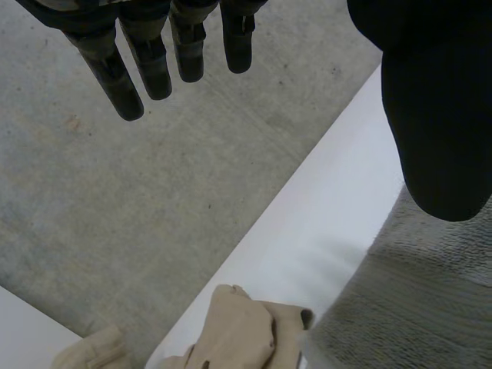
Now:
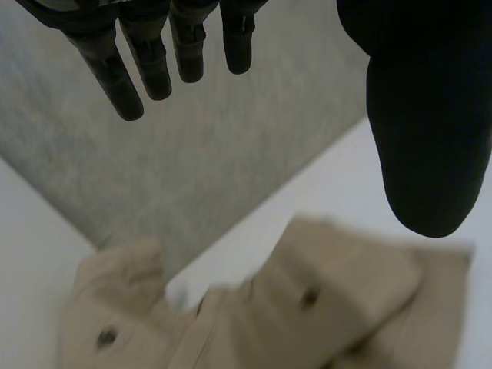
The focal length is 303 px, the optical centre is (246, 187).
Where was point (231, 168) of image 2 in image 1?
[188, 238]
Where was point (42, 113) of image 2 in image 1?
[17, 231]
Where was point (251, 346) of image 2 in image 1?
out of view
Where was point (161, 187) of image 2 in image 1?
[130, 269]
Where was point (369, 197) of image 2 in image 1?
[281, 254]
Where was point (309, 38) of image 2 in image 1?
[230, 112]
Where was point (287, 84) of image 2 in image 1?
[221, 155]
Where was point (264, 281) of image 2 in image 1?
[196, 351]
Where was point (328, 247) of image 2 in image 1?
[228, 317]
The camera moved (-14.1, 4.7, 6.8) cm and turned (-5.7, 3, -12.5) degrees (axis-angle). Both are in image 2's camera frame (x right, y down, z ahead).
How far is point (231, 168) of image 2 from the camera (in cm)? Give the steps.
Match in image 1: (188, 238)
Lens distortion: small
Corrected for the turn = (188, 238) rotated by (5.7, -3, 12.5) degrees = (166, 193)
Disparity in x = 166 - 231 = -65 px
Pixels from centre = 166 - 246 = -80 px
Depth = (focal length * move right - pixels from centre * move ahead) / disparity = (303 * (-14.1) - (-80) * 6.8) / (-65) = (-4272.3 - (-544)) / (-65) = -3728.3 / (-65) = 57.4 cm
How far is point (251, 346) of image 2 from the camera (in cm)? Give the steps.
Match in image 1: out of view, so can't triangulate
Depth by eye ~ 24.1 cm
